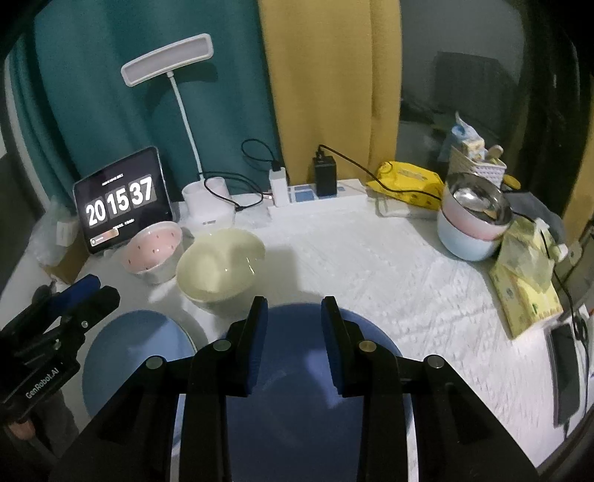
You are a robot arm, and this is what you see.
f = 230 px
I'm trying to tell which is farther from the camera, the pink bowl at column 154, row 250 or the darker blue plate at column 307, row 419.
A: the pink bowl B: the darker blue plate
A
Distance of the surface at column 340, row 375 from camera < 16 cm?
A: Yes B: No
A
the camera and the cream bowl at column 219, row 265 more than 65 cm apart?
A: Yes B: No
B
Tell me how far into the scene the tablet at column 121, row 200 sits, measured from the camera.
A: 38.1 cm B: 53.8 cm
A
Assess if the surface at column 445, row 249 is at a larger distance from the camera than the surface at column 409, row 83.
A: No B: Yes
A
